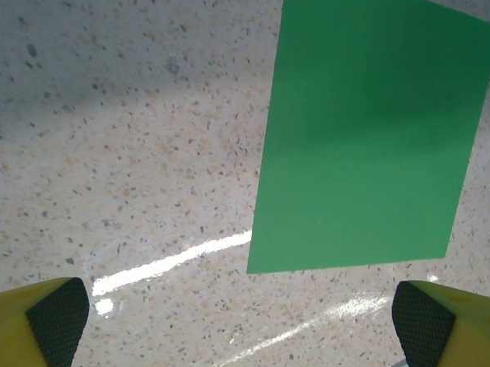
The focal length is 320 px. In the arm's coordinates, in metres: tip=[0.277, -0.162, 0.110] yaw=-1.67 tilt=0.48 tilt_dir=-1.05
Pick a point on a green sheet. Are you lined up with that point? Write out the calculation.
Green sheet: pixel (384, 70)
Going straight down, the gripper lands at: (171, 205)
Error right in the image ~ 0.149 m
Error up in the image ~ 0.081 m
Image right, in the arm's axes = (cos(yaw), sin(yaw)) = (cos(-1.67), sin(-1.67)) = (-0.099, -0.995)
Image up, in the arm's axes = (-sin(yaw), cos(yaw)) = (0.995, -0.099)
Move = error right * image right + error up * image up = 0.149 * (-0.099, -0.995) + 0.081 * (0.995, -0.099) = (0.066, -0.156) m
Target = tip + move = (0.277, -0.162) + (0.066, -0.156) = (0.343, -0.318) m
Distance to move = sqrt(0.066**2 + (-0.156)**2) = 0.169 m
Lined up (within 0.02 m)? 0.169 >= 0.02, so no
